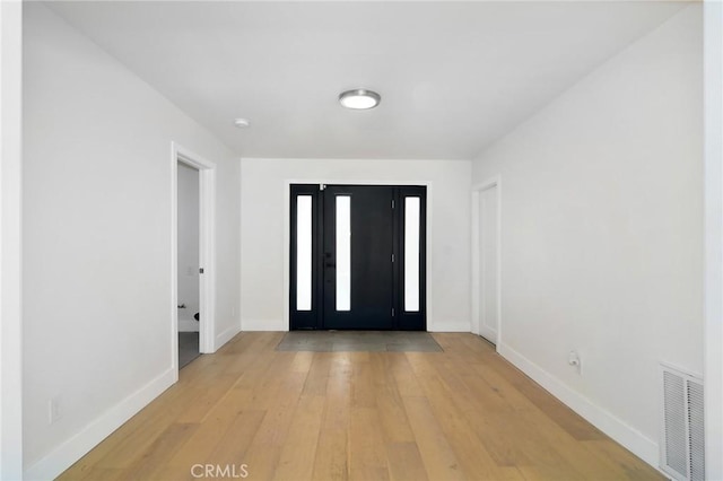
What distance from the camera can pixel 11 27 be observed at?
1164 mm

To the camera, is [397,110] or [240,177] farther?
[240,177]

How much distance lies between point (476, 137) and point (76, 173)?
11.7 ft

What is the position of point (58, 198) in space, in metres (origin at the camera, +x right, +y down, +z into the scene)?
(-1.63, -0.23, 1.89)

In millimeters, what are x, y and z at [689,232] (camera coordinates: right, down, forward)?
(1636, -42, 1757)

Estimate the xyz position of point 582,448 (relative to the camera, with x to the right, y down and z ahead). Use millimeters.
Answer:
(1327, 1252, 2117)

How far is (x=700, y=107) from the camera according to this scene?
67.1 inches

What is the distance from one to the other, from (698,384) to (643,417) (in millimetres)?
489

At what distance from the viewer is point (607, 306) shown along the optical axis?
7.58 feet

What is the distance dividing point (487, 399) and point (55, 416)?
2795mm

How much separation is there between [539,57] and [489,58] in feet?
1.01

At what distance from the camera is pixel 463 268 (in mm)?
5047

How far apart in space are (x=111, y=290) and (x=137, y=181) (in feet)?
2.67

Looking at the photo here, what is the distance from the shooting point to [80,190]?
2049mm

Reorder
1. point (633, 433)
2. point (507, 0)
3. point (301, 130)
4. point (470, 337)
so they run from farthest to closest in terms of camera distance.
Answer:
point (470, 337)
point (301, 130)
point (633, 433)
point (507, 0)

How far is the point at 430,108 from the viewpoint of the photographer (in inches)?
122

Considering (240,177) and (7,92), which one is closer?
(7,92)

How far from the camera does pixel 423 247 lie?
507cm

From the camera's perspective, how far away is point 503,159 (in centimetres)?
393

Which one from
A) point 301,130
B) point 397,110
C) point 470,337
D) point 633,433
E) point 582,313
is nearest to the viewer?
point 633,433

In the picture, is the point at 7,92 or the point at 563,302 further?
the point at 563,302

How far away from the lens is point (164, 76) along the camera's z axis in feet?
8.23

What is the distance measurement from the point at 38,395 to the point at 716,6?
3.32 m
